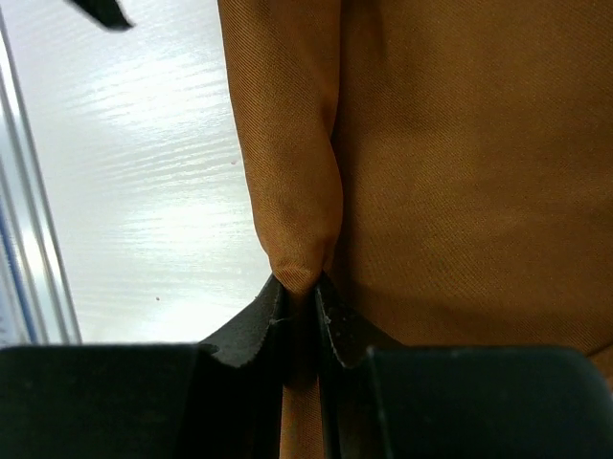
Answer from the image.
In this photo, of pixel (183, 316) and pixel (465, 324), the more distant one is pixel (183, 316).
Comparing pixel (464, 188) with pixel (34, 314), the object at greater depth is pixel (34, 314).
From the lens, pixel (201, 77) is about 16.1 centimeters away.
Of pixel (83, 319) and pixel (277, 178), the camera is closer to pixel (277, 178).
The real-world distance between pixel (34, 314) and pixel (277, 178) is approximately 27.0 centimeters.
